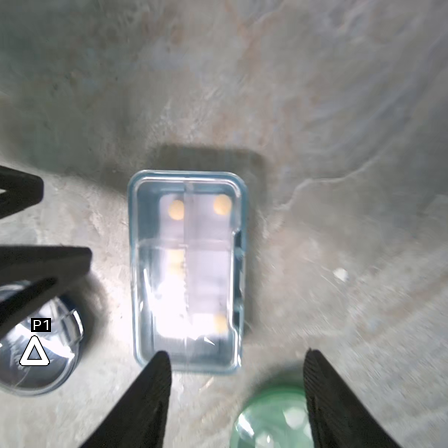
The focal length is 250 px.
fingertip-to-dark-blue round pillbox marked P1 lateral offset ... 13.1 centimeters to the left.
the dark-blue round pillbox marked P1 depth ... 16.5 centimeters.
